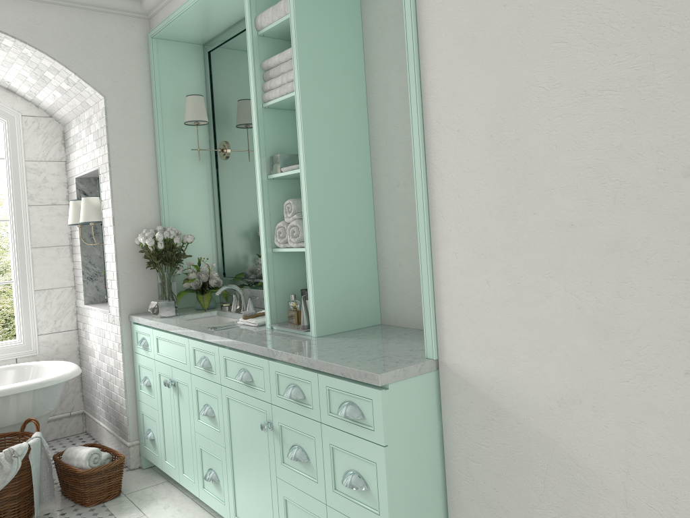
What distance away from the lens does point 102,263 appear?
17.1 feet

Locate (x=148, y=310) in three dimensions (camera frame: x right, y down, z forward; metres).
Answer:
(-1.38, 0.54, 4.20)

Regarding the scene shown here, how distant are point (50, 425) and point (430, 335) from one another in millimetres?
4205

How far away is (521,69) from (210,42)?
3273mm

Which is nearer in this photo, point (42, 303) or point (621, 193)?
point (621, 193)

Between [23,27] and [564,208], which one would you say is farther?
[23,27]

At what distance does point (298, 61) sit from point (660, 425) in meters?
2.23

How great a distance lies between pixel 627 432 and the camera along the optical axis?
179 cm

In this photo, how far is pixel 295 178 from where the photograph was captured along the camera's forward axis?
3481 mm

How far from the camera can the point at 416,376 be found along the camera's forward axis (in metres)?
2.33

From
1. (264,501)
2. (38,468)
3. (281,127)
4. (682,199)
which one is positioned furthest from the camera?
(38,468)

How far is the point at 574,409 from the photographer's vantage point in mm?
1927

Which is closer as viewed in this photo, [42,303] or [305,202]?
[305,202]

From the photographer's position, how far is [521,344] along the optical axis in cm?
207

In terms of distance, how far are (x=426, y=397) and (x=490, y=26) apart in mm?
1411

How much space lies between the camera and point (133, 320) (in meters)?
4.34

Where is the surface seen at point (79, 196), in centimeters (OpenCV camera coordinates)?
(-227, -32, 511)

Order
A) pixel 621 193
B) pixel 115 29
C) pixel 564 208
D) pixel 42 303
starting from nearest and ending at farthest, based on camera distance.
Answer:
pixel 621 193
pixel 564 208
pixel 115 29
pixel 42 303

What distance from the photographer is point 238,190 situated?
449cm

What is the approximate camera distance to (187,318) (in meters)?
4.22

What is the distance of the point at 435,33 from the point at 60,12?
10.2 ft

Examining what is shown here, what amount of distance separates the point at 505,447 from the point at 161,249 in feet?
9.51

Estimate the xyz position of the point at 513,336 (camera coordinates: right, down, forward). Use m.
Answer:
(0.59, 0.36, 2.10)
